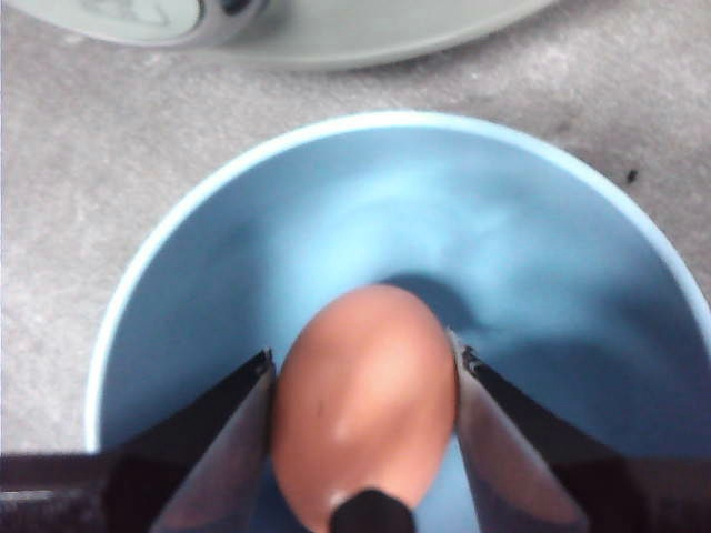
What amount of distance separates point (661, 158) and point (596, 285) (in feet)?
0.197

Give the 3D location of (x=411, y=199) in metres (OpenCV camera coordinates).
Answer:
(0.011, -0.016, 0.122)

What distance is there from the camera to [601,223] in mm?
100

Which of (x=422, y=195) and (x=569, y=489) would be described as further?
(x=422, y=195)

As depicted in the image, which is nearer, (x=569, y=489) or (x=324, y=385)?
(x=569, y=489)

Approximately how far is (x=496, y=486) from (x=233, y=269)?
0.077 meters

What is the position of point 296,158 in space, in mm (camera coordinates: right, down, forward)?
(-14, -21, 99)

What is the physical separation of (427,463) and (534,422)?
24mm

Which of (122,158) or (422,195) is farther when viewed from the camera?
(122,158)

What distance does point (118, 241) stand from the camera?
0.516 feet

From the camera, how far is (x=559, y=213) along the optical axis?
107 millimetres

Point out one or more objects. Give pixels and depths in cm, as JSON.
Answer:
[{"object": "plate", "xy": [533, 255], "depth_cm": 12.2}, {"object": "brown egg", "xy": [367, 412], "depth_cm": 10.0}]

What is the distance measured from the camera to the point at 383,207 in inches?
4.89

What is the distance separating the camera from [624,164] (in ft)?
0.481

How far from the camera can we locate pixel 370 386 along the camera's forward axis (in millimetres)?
102

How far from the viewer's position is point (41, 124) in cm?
16.0

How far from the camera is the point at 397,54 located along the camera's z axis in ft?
0.374
